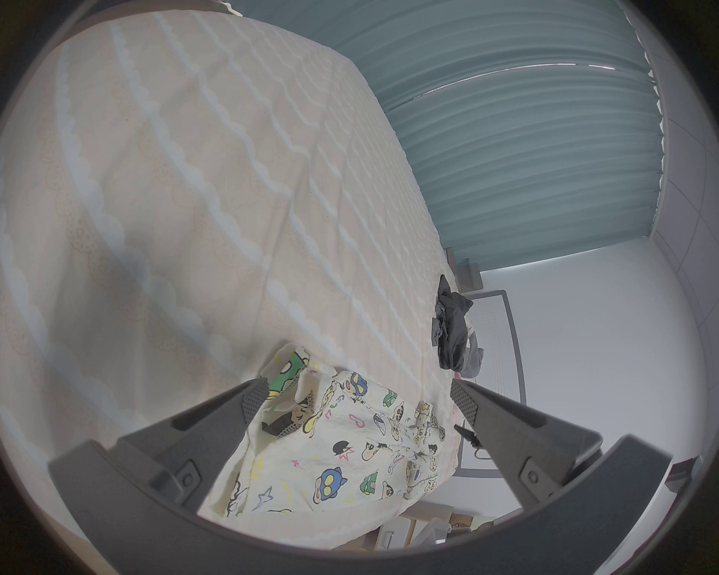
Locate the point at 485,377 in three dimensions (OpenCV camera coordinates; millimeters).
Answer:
(927, 656, 1186)

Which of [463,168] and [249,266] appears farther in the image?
[463,168]

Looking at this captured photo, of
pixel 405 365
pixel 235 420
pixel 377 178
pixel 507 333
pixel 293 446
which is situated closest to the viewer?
pixel 235 420

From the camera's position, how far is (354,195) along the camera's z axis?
13.53 inches

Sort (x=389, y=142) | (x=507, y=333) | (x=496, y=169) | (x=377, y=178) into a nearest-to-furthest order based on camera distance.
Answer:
(x=377, y=178)
(x=389, y=142)
(x=496, y=169)
(x=507, y=333)

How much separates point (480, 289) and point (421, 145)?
138.2cm

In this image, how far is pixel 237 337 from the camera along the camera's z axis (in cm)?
13.4

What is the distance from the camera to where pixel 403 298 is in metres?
0.46

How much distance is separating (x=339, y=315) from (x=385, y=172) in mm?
520

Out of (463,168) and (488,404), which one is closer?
(488,404)

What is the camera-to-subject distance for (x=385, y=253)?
41.3 centimetres

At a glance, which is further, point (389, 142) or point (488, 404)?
point (389, 142)

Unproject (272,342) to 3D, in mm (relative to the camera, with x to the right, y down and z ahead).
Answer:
(-77, 49, 161)

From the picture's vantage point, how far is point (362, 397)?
22.9 cm

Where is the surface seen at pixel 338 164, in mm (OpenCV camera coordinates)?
(-36, -223, 313)

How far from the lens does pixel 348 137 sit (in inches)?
14.63

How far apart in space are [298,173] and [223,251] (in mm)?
148

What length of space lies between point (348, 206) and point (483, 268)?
203.2 cm

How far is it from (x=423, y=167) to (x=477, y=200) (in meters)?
0.51

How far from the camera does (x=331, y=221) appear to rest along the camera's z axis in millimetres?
268

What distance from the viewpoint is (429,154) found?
3.732 ft

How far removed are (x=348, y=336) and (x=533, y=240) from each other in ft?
6.70

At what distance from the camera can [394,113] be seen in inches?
38.23
